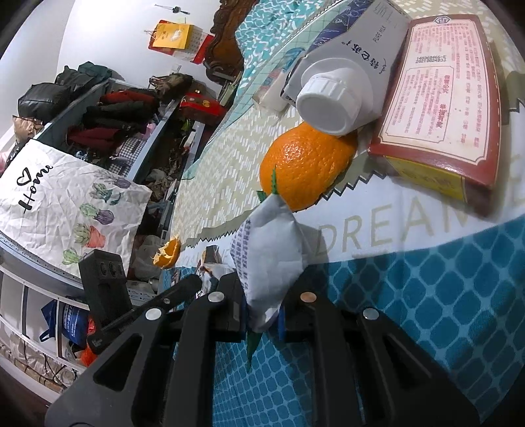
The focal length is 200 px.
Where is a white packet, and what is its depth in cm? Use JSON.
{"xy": [270, 249], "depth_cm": 7.9}
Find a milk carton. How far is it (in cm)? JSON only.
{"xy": [336, 86], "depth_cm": 6.7}
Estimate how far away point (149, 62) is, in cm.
150.7
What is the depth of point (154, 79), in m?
1.623
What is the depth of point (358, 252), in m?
0.093
